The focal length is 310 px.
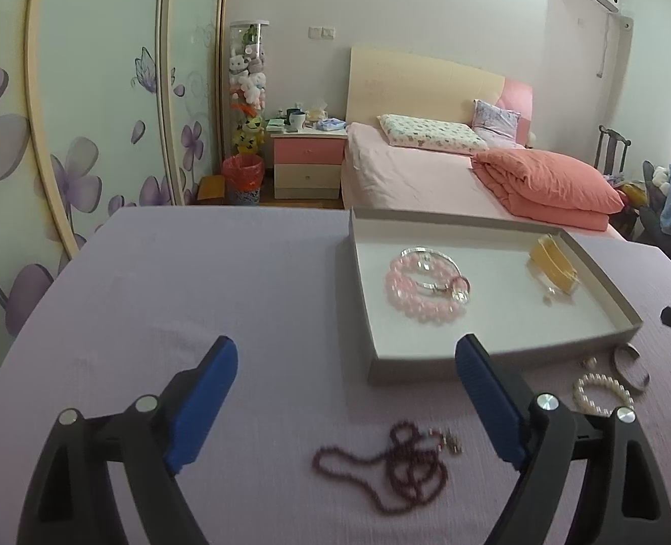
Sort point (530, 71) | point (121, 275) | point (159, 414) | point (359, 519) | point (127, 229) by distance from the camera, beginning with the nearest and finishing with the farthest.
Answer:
point (159, 414), point (359, 519), point (121, 275), point (127, 229), point (530, 71)

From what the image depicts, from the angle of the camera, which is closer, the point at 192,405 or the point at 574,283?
the point at 192,405

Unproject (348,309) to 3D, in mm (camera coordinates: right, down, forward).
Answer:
(11, 32, 272)

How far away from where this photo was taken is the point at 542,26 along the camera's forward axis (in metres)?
1.453

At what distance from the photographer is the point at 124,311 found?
9.59 inches

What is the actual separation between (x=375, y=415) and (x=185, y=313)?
18.0 centimetres

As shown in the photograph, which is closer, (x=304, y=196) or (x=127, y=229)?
(x=127, y=229)

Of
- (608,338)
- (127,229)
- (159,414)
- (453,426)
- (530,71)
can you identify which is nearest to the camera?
(159,414)

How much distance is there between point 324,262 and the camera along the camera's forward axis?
32.2 centimetres

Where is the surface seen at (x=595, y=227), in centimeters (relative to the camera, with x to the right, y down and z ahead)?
(125.7, -20.6, 110.1)

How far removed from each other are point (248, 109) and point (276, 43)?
50.9cm

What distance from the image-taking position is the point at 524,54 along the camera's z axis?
1.639 m

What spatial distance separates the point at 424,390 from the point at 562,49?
299.6cm

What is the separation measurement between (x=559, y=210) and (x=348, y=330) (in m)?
1.303

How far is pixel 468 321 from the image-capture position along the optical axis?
265 mm

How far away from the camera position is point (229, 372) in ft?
0.346

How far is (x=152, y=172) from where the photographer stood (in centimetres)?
110.7

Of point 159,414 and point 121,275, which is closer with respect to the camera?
point 159,414

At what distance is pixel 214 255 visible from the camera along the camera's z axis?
1.047 ft

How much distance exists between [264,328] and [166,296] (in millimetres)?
106

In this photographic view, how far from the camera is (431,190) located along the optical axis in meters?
1.235

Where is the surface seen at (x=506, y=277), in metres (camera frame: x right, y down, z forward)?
(0.197, 0.007, 0.321)

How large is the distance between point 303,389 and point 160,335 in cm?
13.0
